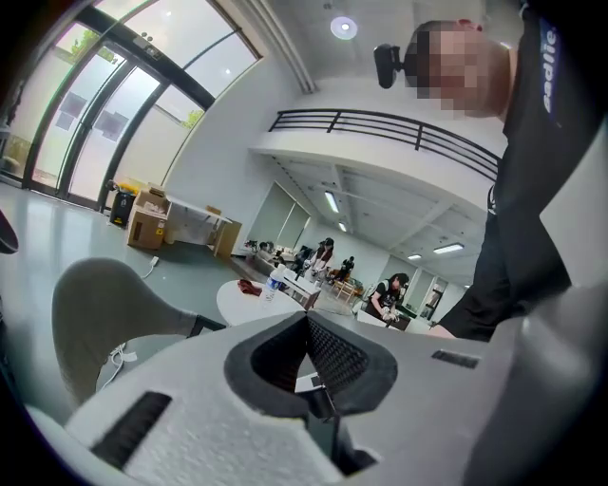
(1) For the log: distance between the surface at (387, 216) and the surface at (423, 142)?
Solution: 2.10 m.
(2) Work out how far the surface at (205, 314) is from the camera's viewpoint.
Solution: 1.13 m.
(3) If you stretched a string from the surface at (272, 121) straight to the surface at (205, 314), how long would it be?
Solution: 3.87 m.
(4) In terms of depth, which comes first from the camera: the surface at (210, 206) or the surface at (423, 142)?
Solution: The surface at (423, 142).
